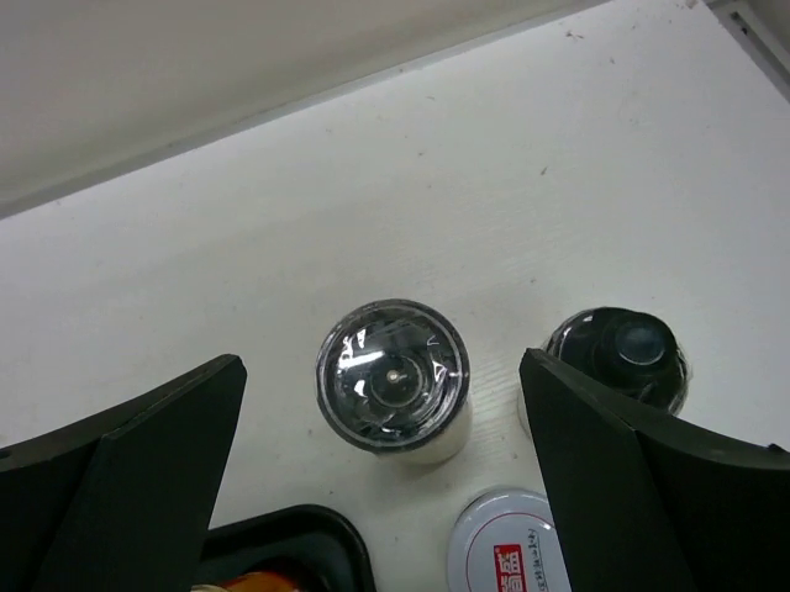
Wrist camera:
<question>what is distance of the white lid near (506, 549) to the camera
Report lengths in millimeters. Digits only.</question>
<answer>197</answer>
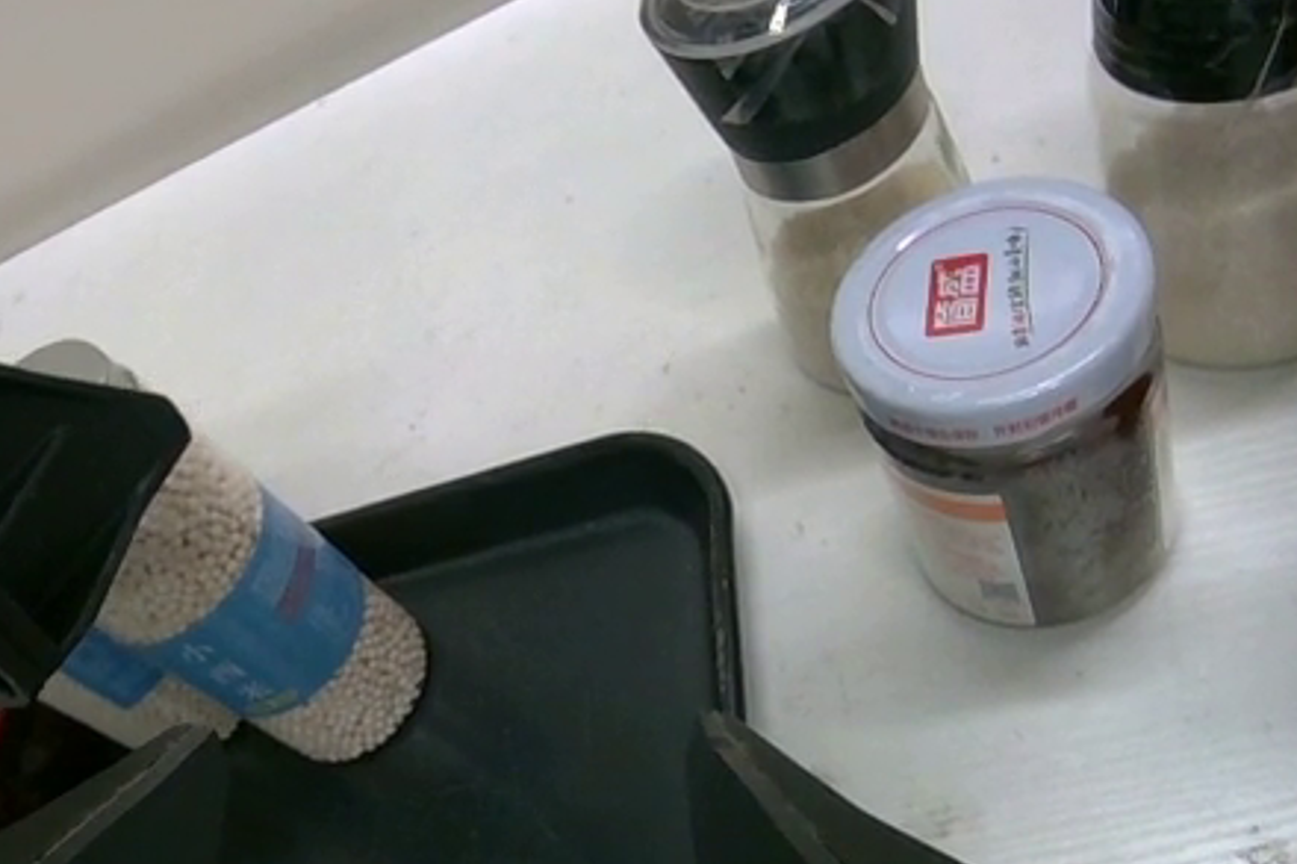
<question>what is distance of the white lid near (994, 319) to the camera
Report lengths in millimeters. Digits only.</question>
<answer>227</answer>
